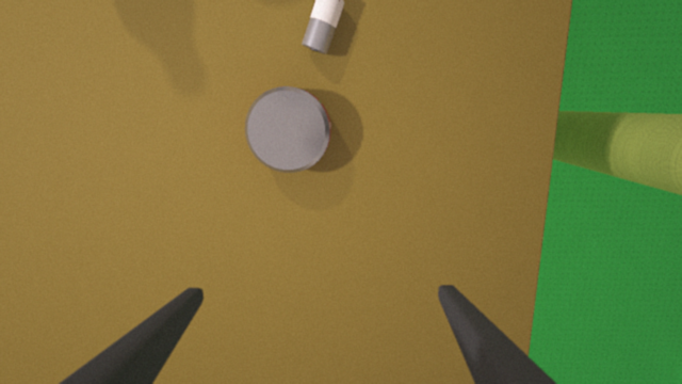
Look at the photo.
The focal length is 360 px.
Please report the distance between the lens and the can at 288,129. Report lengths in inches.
Approx. 13.8 in
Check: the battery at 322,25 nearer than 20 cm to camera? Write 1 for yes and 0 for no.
0
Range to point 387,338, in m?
Approx. 0.441 m
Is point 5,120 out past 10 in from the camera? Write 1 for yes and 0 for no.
1
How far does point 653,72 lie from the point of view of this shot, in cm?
Approx. 97.7 cm
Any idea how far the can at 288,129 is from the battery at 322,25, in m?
Approx. 0.103 m
